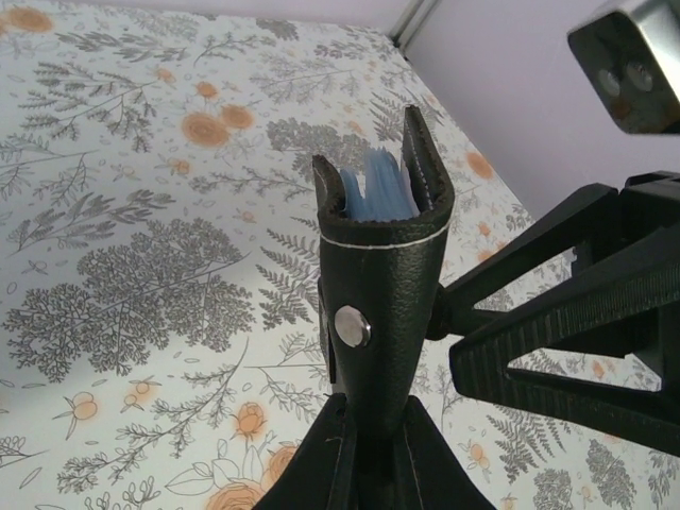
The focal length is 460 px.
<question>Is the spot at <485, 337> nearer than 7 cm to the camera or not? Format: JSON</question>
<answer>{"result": false}</answer>
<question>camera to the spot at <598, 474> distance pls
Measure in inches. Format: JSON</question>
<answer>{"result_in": 16.1}</answer>
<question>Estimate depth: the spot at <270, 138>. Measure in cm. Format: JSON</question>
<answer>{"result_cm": 44.6}</answer>
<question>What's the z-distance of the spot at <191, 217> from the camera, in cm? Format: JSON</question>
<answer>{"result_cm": 35.7}</answer>
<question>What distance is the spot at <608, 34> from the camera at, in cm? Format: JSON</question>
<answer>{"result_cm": 13.0}</answer>
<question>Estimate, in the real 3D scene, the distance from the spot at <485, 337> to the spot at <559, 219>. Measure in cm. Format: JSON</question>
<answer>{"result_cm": 6.3}</answer>
